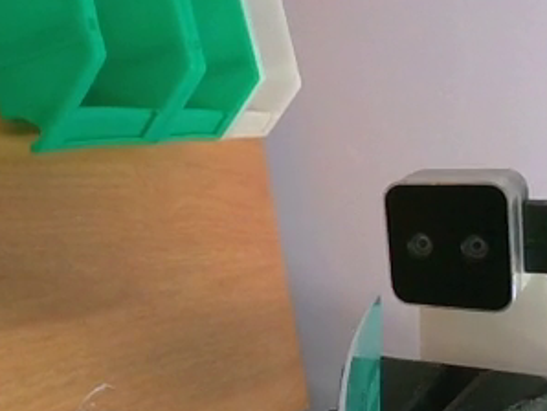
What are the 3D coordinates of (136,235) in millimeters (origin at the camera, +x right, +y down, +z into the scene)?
(-97, 22, 524)

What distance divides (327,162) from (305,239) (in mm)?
91

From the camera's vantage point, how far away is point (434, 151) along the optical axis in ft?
2.54

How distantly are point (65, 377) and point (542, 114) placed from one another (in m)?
0.55

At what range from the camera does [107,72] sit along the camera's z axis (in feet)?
1.66

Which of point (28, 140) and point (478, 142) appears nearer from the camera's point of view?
point (28, 140)

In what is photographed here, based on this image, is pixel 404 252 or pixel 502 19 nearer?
pixel 404 252

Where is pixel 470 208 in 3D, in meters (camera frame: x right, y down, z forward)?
(0.061, 0.001, 0.216)

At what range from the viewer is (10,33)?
40.3cm

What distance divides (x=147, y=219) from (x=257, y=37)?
10.05 inches

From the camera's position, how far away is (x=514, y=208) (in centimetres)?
21.1

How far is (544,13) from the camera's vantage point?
0.75 metres

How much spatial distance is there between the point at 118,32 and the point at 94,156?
86 mm

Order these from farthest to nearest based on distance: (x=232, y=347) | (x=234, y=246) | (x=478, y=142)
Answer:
(x=478, y=142) > (x=234, y=246) > (x=232, y=347)

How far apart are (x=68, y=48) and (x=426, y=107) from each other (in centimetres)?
48.3

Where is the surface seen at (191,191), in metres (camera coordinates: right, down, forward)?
(-0.068, -0.011, 0.620)

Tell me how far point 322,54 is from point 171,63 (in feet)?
1.22

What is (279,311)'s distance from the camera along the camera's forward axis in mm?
747

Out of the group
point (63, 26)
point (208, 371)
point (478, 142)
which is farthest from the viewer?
point (478, 142)

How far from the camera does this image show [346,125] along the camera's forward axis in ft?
2.66

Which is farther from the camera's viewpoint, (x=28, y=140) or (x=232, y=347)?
(x=232, y=347)

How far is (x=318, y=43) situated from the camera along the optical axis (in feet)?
2.72

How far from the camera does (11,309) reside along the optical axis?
39.3 cm
